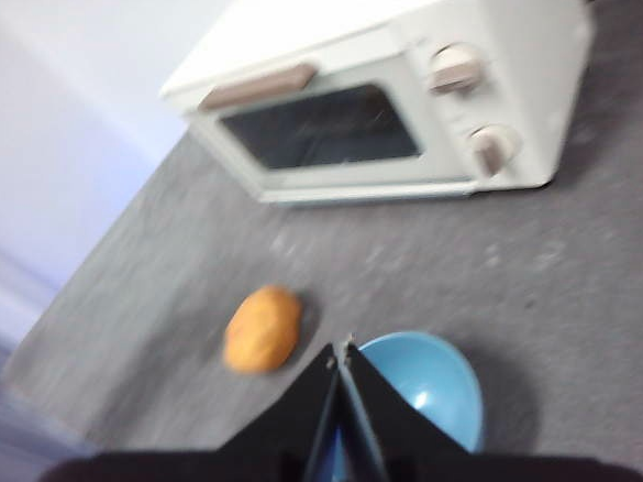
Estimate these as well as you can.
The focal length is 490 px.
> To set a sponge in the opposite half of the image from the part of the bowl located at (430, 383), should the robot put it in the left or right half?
left
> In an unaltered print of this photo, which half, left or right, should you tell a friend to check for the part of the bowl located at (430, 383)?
right
